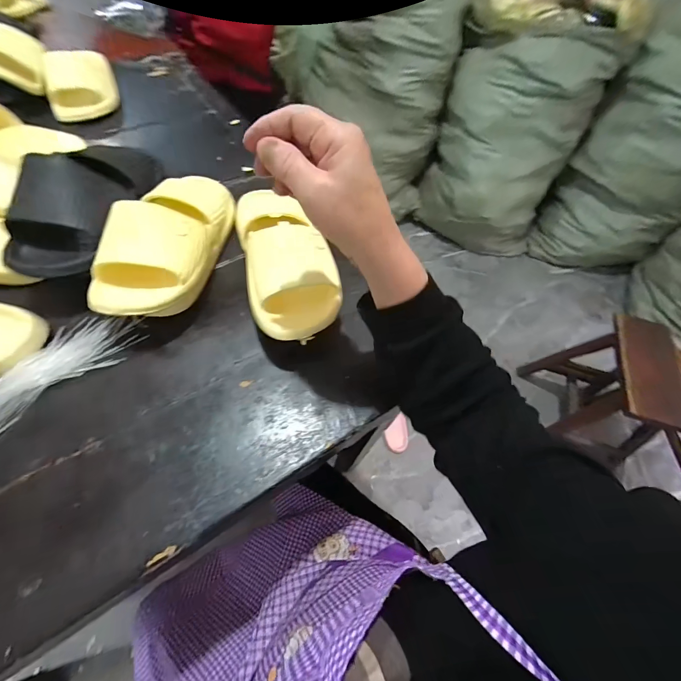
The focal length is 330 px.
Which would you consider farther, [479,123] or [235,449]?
[479,123]

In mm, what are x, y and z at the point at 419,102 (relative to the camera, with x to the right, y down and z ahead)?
(332, -996, 1396)

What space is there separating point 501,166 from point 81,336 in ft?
5.67

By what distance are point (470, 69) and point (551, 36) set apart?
0.29 m

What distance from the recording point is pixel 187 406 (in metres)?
0.35

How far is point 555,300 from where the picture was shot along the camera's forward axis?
1703 millimetres

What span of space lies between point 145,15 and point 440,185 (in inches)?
54.66

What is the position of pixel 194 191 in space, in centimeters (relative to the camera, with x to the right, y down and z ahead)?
(-21.0, -21.4, 48.0)

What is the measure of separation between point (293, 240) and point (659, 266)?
1881 mm

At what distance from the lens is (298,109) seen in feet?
0.72

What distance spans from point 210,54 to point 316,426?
1.34m

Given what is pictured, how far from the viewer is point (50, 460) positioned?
316mm

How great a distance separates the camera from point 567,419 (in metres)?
1.40

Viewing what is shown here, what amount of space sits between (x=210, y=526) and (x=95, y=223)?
14.29 inches

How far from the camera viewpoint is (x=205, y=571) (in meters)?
0.62

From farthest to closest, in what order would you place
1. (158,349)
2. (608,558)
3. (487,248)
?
1. (487,248)
2. (158,349)
3. (608,558)

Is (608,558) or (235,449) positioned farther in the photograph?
(235,449)

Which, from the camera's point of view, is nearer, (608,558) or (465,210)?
(608,558)

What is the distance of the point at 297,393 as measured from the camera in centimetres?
37.0

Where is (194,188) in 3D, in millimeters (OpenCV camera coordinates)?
(-213, -222, 488)

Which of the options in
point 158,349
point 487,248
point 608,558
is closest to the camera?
point 608,558

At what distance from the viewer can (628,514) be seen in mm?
222

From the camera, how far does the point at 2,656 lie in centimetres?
24.5
